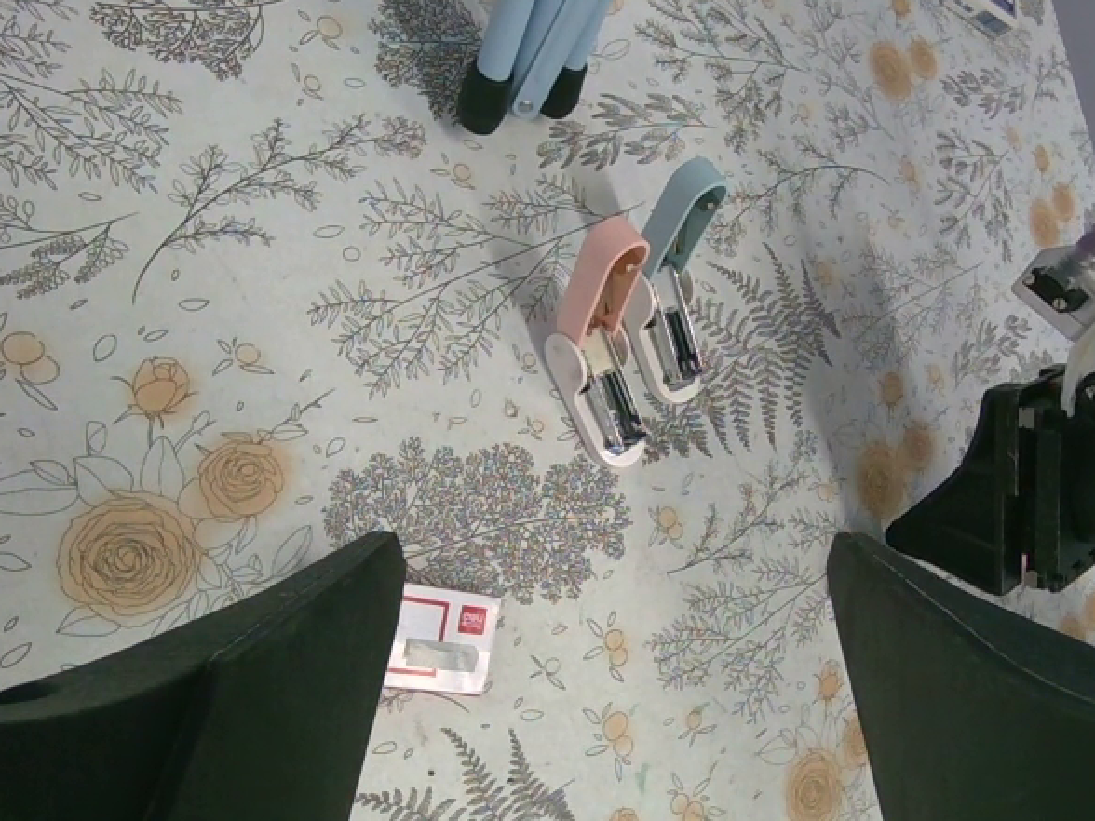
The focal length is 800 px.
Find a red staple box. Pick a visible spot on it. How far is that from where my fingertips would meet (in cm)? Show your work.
Where the fingertips would meet: at (619, 539), depth ≈ 14.9 cm
Red staple box: at (446, 639), depth ≈ 29.2 cm
Ahead = object depth - fingertip depth = 29.2 - 14.9 = 14.3 cm
Right of the fingertips ≈ -6.6 cm
Down from the fingertips ≈ 5.5 cm
Total distance = sqrt(ahead^2 + right^2 + down^2) = sqrt(14.3^2 + (-6.6)^2 + 5.5^2) = 16.7 cm
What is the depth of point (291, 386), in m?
0.288
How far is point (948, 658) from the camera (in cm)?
9.5
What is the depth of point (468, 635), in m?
0.297
